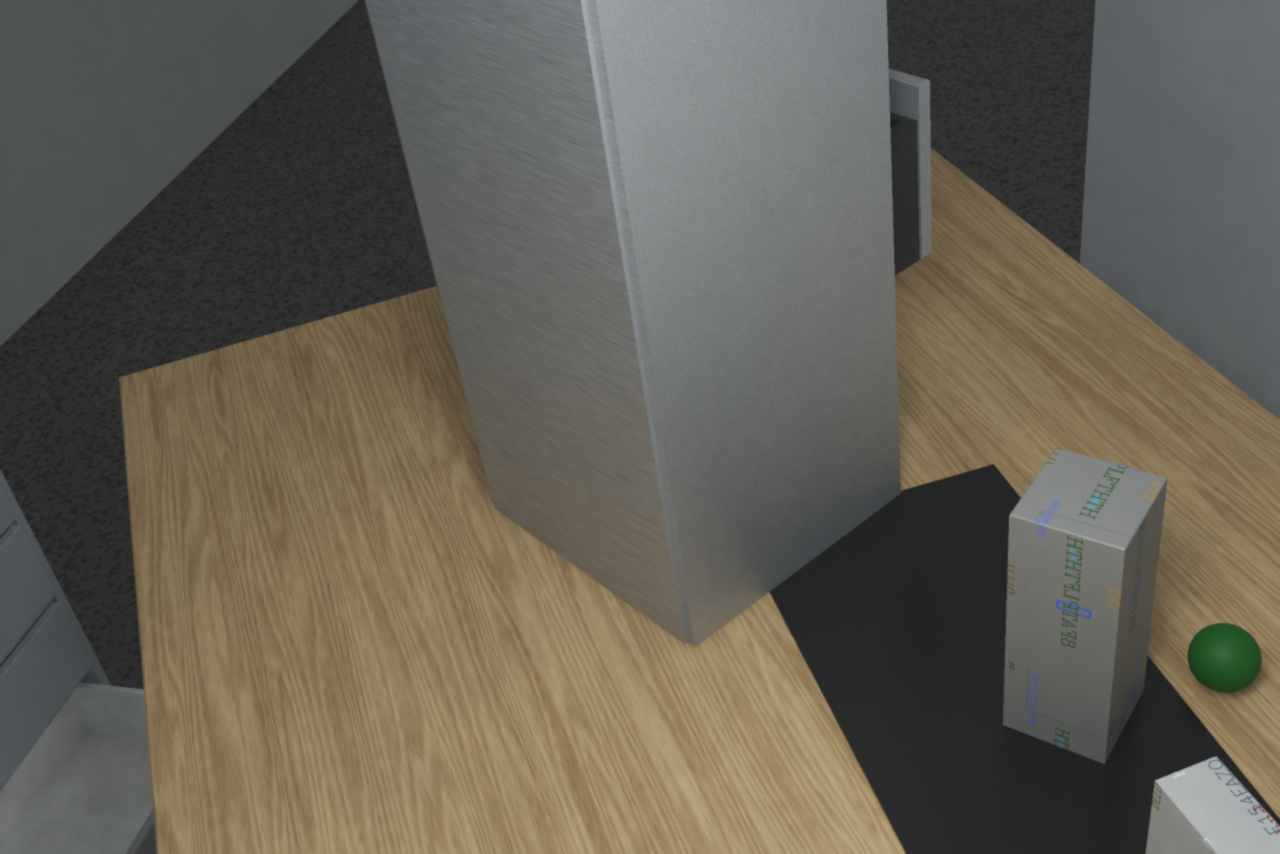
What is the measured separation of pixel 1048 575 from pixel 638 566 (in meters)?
0.32

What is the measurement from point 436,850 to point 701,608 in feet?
0.83

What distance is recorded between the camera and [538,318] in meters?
0.98

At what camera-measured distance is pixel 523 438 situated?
110.0cm

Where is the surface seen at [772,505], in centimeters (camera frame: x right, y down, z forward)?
(9.7, 5.8, 104.9)

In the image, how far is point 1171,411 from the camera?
1.20m

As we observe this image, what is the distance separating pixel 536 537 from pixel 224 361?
0.48m

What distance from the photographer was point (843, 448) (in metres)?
1.08

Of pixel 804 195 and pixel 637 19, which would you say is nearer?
pixel 637 19

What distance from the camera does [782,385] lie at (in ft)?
3.29

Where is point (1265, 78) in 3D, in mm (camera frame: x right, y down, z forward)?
(614, -342, 1400)

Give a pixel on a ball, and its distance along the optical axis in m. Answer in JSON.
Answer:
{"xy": [1224, 657], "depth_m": 0.933}

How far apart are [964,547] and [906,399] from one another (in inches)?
7.97

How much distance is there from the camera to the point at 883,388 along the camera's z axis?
1086 mm

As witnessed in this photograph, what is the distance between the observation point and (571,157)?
0.85m

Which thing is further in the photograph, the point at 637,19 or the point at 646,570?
the point at 646,570

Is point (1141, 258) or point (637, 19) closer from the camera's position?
point (637, 19)

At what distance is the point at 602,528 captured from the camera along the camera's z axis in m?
1.07
